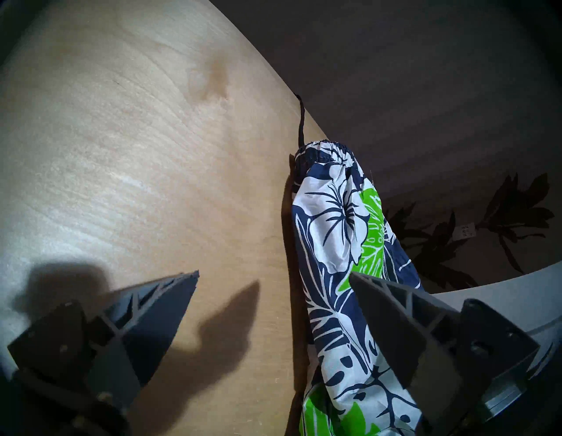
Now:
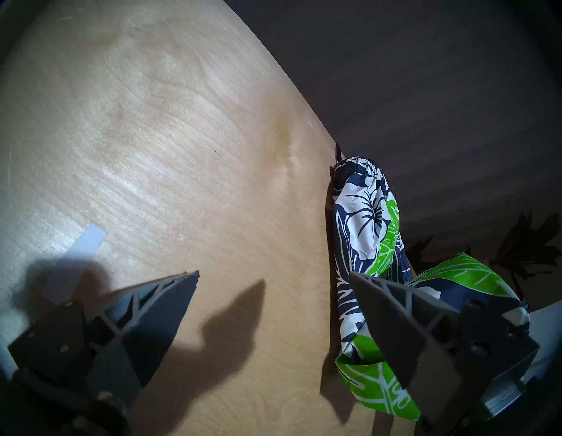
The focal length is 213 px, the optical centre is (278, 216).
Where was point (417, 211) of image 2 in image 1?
[399, 178]
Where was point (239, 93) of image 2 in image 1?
[159, 31]
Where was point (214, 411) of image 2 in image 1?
hidden
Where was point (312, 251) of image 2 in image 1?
[260, 205]
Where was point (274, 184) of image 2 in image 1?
[201, 123]
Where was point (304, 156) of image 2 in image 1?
[249, 100]
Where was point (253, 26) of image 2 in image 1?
out of view
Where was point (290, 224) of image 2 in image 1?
[225, 170]
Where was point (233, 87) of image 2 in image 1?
[152, 25]
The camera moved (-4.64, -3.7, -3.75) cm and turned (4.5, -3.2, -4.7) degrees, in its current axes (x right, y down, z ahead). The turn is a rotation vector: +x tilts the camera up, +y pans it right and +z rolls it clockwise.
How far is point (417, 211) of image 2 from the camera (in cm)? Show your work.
In image 1: (399, 178)
Lens distortion: too large to triangulate
Estimated depth ≈ 114.8 cm
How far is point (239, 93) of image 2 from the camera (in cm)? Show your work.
In image 1: (159, 31)
Lens distortion: too large to triangulate
Estimated depth ≈ 22.2 cm
